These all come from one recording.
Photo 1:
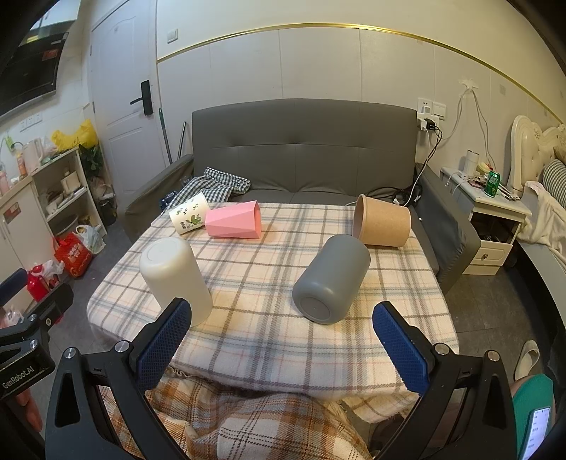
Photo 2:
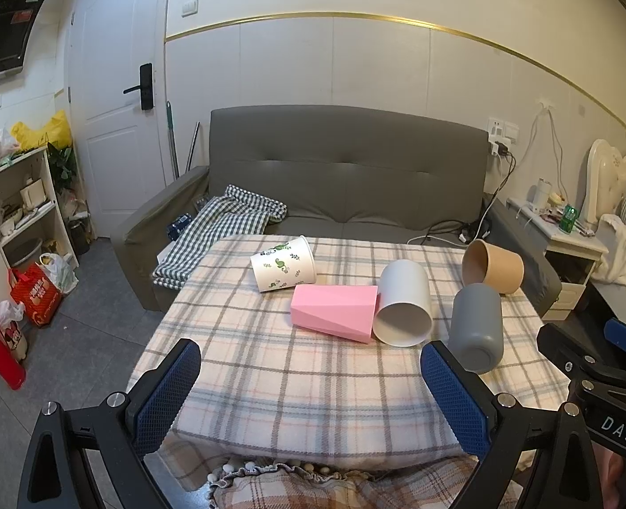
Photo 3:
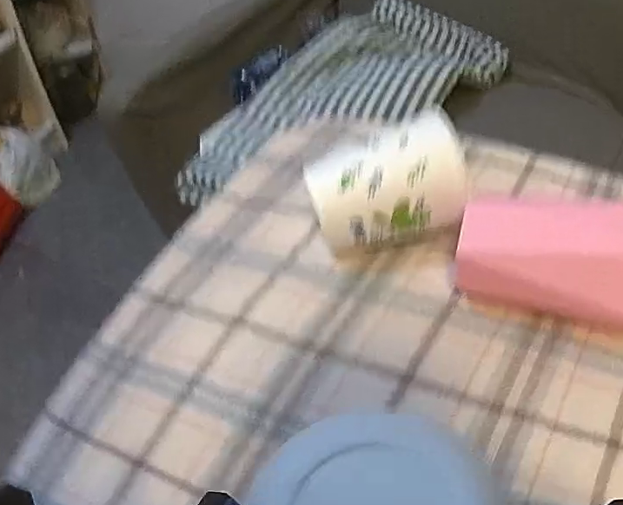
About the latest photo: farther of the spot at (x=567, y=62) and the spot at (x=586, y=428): spot at (x=567, y=62)
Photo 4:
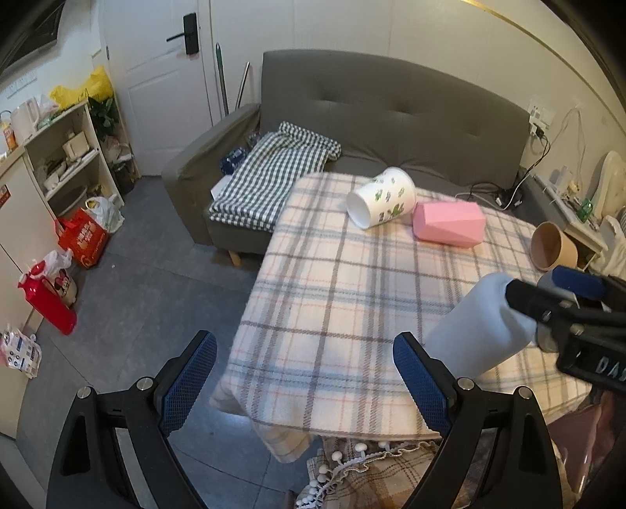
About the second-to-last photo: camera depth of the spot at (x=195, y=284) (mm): 322
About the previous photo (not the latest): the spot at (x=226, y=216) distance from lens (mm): 363
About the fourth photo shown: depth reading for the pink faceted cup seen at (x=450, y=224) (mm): 270
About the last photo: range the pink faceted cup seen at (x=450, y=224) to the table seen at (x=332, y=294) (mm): 184
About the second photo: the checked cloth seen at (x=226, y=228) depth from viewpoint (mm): 879
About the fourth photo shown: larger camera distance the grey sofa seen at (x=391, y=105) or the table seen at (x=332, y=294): grey sofa
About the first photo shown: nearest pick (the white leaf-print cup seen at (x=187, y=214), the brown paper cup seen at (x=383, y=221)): brown paper cup
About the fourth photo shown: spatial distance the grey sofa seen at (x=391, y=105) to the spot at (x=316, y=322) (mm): 890
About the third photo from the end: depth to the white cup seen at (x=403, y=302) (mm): 280
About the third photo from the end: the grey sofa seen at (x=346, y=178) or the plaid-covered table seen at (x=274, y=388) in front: plaid-covered table
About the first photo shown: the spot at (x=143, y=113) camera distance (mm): 1108
